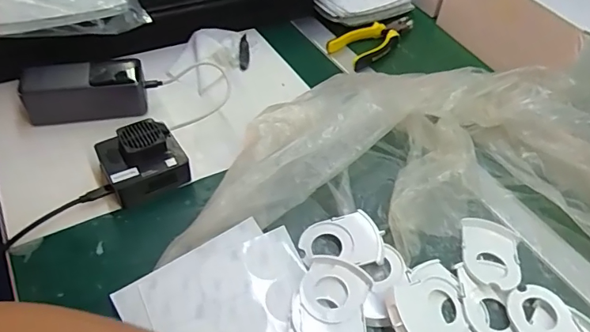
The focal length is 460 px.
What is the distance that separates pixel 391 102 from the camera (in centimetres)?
49.8

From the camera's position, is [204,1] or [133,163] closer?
[133,163]

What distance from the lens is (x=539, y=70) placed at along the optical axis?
54.2 cm

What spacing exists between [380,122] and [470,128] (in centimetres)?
14.3

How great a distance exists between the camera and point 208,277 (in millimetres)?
403

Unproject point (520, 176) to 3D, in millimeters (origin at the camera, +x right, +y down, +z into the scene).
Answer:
(246, 12, 498)

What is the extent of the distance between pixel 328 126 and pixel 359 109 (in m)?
0.04

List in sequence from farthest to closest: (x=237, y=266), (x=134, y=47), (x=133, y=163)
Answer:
(x=134, y=47) > (x=133, y=163) > (x=237, y=266)

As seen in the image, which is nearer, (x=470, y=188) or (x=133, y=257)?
(x=133, y=257)

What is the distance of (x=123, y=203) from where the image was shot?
1.494 feet

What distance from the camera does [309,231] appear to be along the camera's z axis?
1.478 ft

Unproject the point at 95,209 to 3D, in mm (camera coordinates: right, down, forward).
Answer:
(-198, 43, 451)

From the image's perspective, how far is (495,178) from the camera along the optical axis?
1.688 ft

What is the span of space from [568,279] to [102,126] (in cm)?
52.5

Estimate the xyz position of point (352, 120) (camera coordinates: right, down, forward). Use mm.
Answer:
(61, -48, 484)

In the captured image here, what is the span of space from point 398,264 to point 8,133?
0.45m

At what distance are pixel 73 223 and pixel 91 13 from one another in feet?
0.82

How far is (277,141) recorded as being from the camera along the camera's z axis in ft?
1.53

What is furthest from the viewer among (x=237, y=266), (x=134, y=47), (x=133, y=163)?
(x=134, y=47)

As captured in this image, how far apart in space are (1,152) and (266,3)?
38.7 centimetres

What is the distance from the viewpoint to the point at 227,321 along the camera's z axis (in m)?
0.38

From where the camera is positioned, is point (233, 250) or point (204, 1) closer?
point (233, 250)

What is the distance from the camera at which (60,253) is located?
0.42 metres
